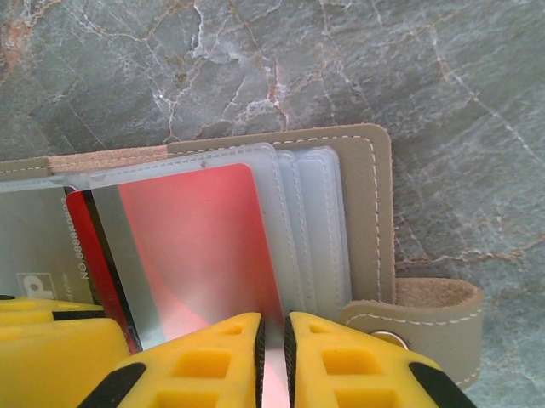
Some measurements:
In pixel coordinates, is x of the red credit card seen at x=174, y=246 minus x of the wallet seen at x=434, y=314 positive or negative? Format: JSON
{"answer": "negative"}
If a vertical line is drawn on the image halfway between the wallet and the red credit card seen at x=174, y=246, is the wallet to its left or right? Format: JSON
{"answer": "right"}
